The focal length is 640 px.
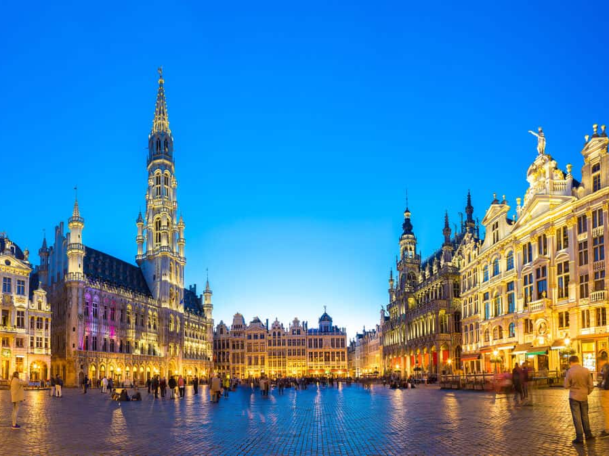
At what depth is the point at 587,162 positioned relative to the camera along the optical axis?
4850cm

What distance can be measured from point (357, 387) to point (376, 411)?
158 feet

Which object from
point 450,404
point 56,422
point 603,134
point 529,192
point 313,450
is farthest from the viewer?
point 529,192

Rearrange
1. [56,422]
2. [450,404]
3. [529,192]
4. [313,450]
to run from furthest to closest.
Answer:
[529,192] → [450,404] → [56,422] → [313,450]

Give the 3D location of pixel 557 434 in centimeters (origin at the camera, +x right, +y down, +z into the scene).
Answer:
(645, 528, 1625)

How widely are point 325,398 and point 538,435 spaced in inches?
1106

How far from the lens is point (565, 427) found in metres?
17.7

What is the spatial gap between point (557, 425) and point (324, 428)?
7.07 meters

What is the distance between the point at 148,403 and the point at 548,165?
125 ft

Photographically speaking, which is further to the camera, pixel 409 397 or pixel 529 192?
pixel 529 192

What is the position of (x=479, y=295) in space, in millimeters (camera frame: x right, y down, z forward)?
(19740, 7689, 71865)

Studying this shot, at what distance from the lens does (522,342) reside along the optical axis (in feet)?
191

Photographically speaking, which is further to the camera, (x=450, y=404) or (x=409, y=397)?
(x=409, y=397)

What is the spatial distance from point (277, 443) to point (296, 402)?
21.8 m

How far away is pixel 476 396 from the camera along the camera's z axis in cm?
3734

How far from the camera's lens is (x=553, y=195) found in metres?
53.3

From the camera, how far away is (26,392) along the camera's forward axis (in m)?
59.2

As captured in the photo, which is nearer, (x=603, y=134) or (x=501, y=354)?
(x=603, y=134)

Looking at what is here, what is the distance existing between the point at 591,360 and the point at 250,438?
37867 millimetres

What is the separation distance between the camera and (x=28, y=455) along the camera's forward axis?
14.4 meters

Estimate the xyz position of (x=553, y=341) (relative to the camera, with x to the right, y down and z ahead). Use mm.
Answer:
(20357, 9291, 52117)

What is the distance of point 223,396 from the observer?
48.5 metres

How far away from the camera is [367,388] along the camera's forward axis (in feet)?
202
